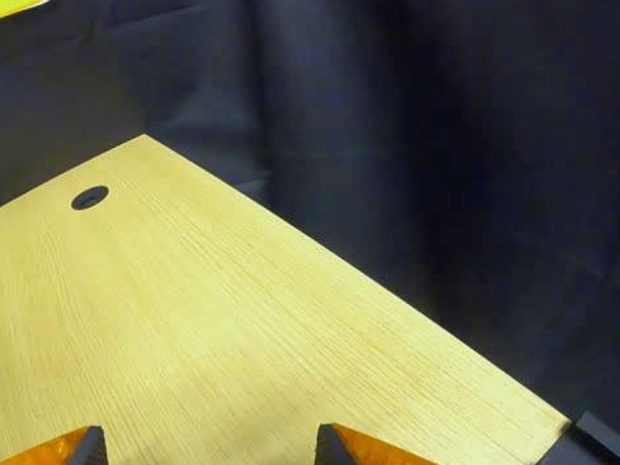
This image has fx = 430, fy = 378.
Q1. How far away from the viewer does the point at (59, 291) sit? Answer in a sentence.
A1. In this image, the depth of the point at (59, 291) is roughly 33.4cm.

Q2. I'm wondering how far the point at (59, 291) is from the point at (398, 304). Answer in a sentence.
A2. The segment joining the point at (398, 304) and the point at (59, 291) has a length of 29.7cm.

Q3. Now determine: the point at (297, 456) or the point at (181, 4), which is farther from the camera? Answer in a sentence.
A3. In terms of distance to the camera, between the point at (297, 456) and the point at (181, 4) the larger belongs to the point at (181, 4).

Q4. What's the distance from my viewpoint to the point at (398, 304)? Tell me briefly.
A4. The point at (398, 304) appears at a camera distance of 28.8cm.

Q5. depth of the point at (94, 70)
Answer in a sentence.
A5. The picture puts the point at (94, 70) at a depth of 50.0cm.

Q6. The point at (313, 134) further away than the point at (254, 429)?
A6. yep

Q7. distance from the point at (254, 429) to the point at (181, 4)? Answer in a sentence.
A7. The actual distance between the point at (254, 429) and the point at (181, 4) is close to 62.1cm.

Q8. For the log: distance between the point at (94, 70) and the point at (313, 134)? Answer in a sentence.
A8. Measured in 3D, the distance from the point at (94, 70) to the point at (313, 134) is 33.4cm.

